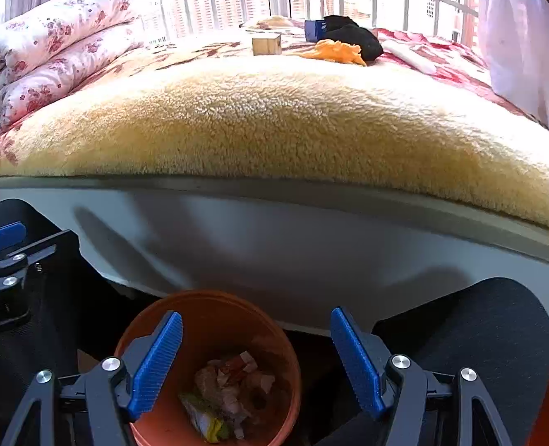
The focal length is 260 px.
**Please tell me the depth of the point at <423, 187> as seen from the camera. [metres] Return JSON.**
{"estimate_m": 0.138}

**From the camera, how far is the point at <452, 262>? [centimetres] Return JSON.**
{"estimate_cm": 19.1}

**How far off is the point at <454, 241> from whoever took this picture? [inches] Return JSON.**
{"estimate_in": 6.8}

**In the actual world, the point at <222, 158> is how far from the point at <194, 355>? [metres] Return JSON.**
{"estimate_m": 0.384}

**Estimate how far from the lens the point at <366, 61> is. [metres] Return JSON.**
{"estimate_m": 0.309}

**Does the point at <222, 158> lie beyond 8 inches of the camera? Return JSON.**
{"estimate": false}

